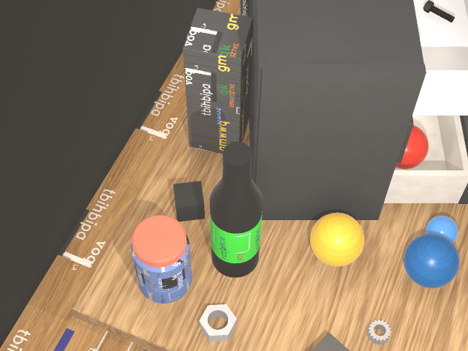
Measured point to point, pixel (126, 246) and the bolt seen at (437, 11) are 48 centimetres apart.
The z-distance from the camera to the bottle seen at (235, 214) is 87 centimetres.
The image puts pixel (466, 194) at a depth of 102 centimetres.
The range from the camera to the bolt seen at (437, 11) is 95 centimetres.
The distance between the lens and pixel (159, 295) is 95 centimetres.
The z-distance from the camera to the ball seen at (443, 227) is 99 centimetres.
